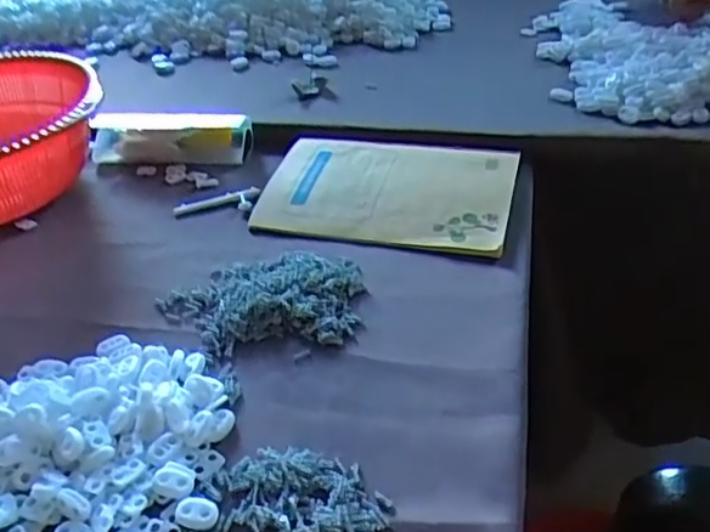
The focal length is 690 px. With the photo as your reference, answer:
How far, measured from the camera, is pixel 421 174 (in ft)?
1.987

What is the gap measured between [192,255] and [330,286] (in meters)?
0.128

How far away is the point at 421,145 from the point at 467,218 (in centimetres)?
12.0

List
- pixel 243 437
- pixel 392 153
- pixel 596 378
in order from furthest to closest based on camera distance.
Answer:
pixel 596 378, pixel 392 153, pixel 243 437

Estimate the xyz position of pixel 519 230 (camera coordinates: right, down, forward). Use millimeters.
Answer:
(132, -29, 555)

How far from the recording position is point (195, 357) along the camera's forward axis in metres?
0.453

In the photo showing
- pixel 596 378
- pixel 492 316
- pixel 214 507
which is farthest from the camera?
pixel 596 378

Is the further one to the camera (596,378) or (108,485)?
(596,378)

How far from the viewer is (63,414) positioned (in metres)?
0.406

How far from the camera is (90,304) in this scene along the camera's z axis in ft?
1.689

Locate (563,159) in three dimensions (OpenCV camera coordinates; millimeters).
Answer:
(189, -96, 626)

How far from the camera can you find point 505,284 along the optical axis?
0.498 meters

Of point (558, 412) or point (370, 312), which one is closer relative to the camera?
point (370, 312)

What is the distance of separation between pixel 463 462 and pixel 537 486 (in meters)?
0.600

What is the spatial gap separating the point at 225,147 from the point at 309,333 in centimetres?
28.5

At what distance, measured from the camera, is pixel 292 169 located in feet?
2.059

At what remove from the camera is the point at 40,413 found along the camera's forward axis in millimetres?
394

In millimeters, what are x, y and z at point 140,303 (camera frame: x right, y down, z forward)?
(-159, 27, 512)

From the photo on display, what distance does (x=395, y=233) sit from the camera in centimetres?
55.7

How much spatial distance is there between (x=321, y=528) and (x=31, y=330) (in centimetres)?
27.2

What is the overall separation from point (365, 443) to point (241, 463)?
0.070m

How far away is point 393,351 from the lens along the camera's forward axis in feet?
1.481

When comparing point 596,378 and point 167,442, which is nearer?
point 167,442
